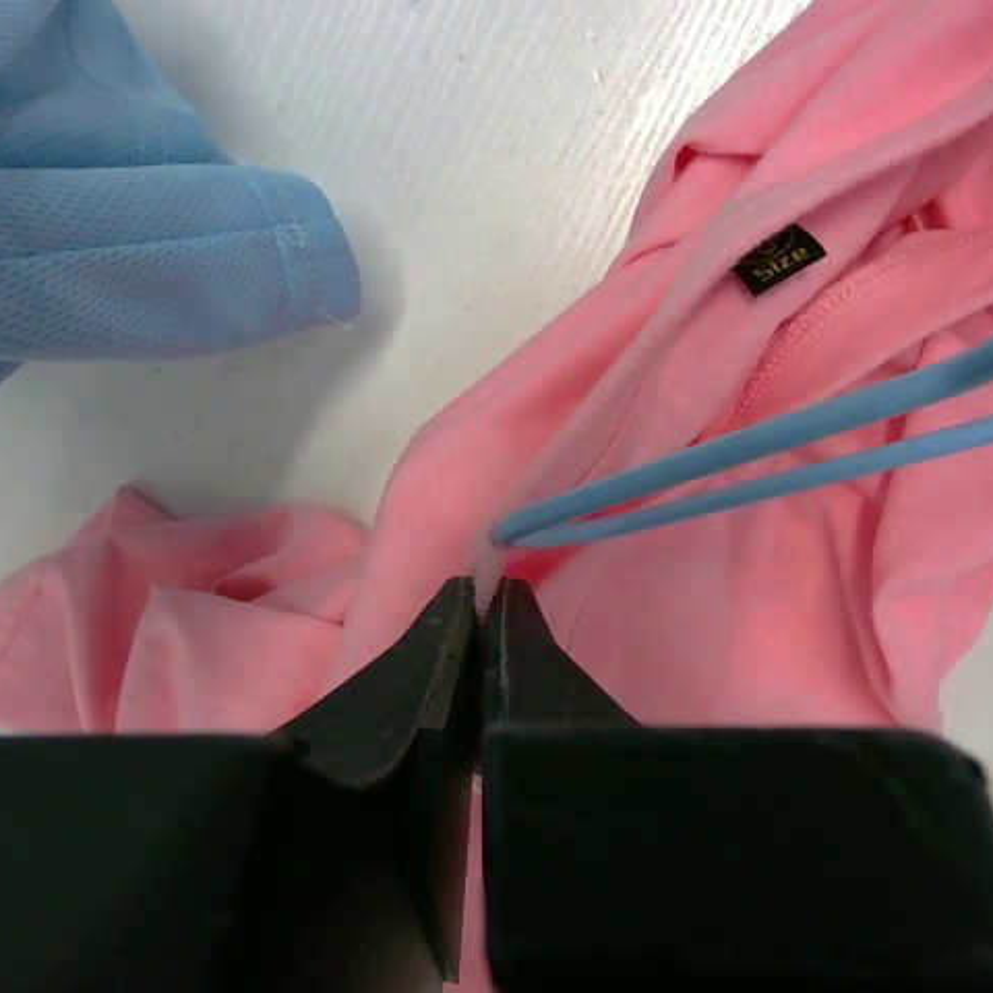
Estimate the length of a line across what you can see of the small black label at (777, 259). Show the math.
Actual size ≈ 1.6 cm
Endpoints: (743, 281), (811, 238)
Size in pixels = √((811 - 743)² + (281 - 238)²) = 80 px
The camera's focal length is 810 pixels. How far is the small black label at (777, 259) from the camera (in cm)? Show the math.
Distance = focal length · actual size / size in pixels = 810 · 1.6 / 80 = 16.2 cm
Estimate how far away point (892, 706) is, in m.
0.193
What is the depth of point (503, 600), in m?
0.126
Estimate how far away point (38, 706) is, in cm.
23.5
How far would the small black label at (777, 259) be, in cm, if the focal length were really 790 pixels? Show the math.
Distance = focal length · actual size / size in pixels = 790 · 1.6 / 80 = 15.8 cm
